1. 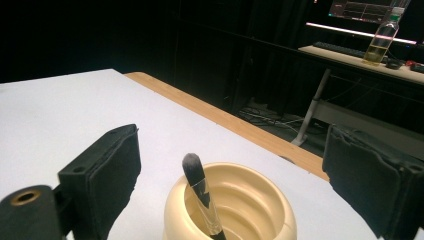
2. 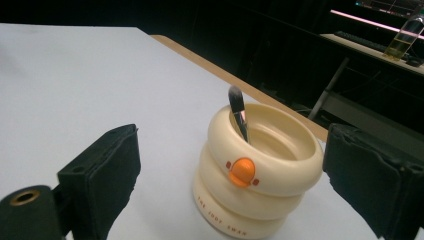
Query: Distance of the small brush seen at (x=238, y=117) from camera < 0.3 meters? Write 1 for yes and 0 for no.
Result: 1
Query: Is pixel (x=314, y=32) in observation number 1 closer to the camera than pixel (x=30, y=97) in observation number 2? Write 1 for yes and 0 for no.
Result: 0
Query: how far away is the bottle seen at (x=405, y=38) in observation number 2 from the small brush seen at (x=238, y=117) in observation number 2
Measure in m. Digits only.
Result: 1.251
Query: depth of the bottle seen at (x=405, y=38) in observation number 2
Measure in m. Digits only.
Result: 1.003
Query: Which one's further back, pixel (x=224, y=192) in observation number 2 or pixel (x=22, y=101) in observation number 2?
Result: pixel (x=22, y=101) in observation number 2
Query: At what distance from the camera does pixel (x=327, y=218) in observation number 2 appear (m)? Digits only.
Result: 0.250
